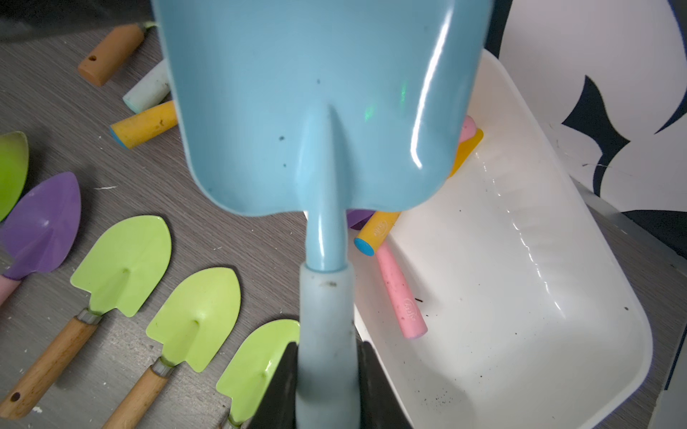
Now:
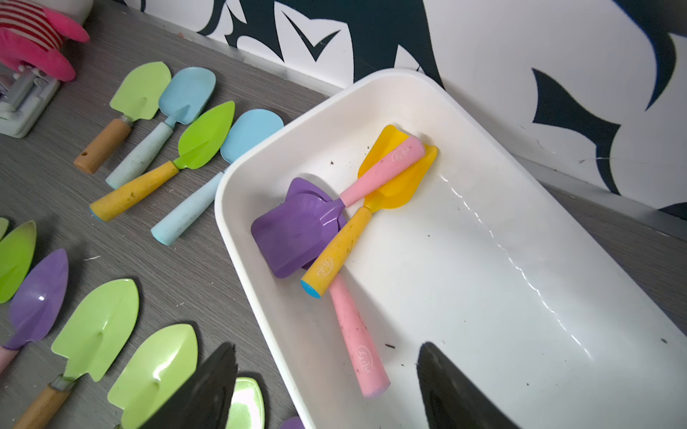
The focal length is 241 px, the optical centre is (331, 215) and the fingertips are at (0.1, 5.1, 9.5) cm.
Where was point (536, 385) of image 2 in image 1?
[521, 334]
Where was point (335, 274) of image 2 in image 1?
[386, 236]
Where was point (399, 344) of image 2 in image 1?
[427, 299]
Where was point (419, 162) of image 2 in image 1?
[466, 142]
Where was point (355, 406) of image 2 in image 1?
[388, 345]
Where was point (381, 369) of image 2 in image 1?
[421, 318]
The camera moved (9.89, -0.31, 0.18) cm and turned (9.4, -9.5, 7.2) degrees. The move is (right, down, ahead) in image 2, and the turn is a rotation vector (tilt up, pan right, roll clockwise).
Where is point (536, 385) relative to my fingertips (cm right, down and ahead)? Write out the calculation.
Same point in image 1: (521, 334)
Lens distortion: small
Corrected for the turn = (521, 334) rotated by (-9.4, 9.5, -7.2) degrees = (645, 381)
Shift in x = 645 - 536 = 109 px
Pixels from centre = 645 - 331 = 314 px
Depth = (focal length · move right - pixels from centre · move ahead) / shift = (241 · 9.89 - 314 · 0.18) / 109 = (2383.49 - 56.52) / 109 = 2326.97 / 109 = 21.3 cm
Right of the camera ≈ 18.3 cm
Down from the camera ≈ 14.0 cm
From the fingertips = (right, down, depth) - fingertips = (18.3, 14.0, 21.3) - (0.1, 5.1, 9.5) = (18.2, 8.9, 11.8) cm
Between the fingers? no
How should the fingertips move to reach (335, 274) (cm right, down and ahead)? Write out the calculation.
Same point in image 1: (386, 236)
Lens distortion: small
Corrected for the turn = (386, 236) rotated by (-9.4, 9.5, -7.2) degrees = (437, 269)
Shift in x = 437 - 335 = 102 px
Pixels from centre = 437 - 331 = 106 px
Depth = (focal length · move right - pixels from centre · move ahead) / shift = (241 · 9.89 - 106 · 0.18) / 102 = (2383.49 - 19.08) / 102 = 2364.41 / 102 = 23.2 cm
Right of the camera ≈ 0.4 cm
Down from the camera ≈ 5.2 cm
From the fingertips = (right, down, depth) - fingertips = (0.4, 5.2, 23.2) - (0.1, 5.1, 9.5) = (0.3, 0.1, 13.7) cm
Between the fingers? no
